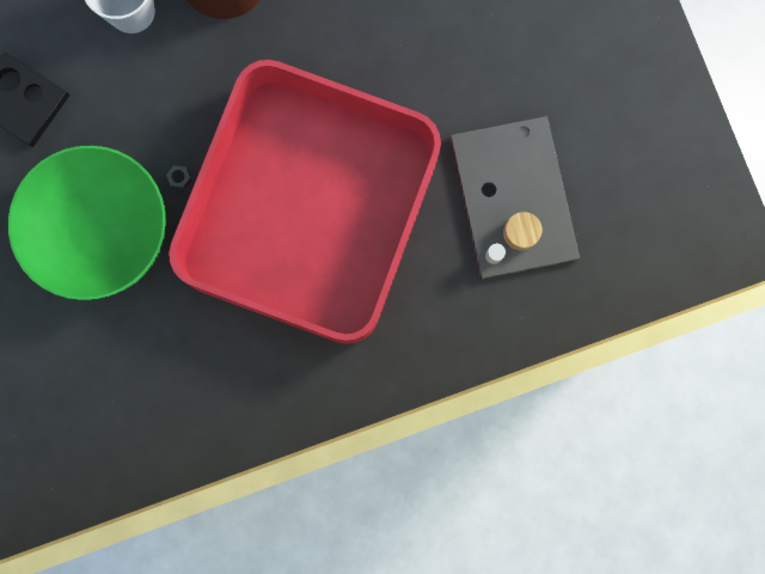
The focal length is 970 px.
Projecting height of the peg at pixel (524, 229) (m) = 0.024
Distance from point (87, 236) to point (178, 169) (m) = 0.138
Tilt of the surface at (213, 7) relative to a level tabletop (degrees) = 85
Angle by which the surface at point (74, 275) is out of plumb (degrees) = 54
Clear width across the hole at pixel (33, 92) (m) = 0.023
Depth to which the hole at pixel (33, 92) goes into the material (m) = 0.008
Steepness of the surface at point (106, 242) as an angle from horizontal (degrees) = 0
